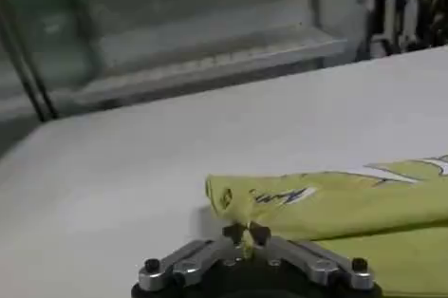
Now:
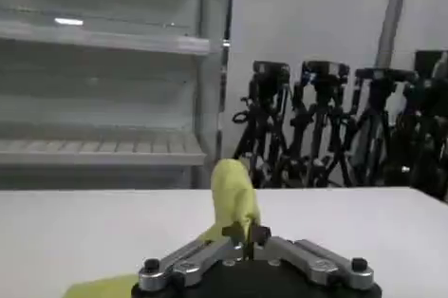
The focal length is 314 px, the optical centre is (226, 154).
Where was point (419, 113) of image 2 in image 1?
out of view
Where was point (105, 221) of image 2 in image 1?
[327, 94]
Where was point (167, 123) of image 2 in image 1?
[283, 23]
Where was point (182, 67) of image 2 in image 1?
out of view
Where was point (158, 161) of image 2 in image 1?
[297, 57]
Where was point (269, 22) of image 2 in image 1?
out of view
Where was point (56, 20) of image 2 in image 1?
out of view
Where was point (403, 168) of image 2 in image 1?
out of view
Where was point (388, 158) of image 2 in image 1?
out of view
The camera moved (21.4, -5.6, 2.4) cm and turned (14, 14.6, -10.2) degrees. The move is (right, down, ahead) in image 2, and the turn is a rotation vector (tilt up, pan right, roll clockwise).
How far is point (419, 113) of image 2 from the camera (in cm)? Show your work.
In image 1: out of view, so can't triangulate
Depth ≈ 131.4 cm
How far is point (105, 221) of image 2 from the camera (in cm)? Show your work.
In image 1: (327, 94)
Lens distortion: small
Without the rotation = (327, 94) rotated by (-14, -14.6, 10.2) degrees = (245, 183)
Disparity in x = 245 - 105 = 140 px
Pixels from centre = 245 - 226 = 19 px
Depth = (focal length · move right - pixels from centre · move ahead) / disparity = (314 · 21.4 - 19 · 2.4) / 140 = (6719.6 - 45.6) / 140 = 6674 / 140 = 47.7 cm
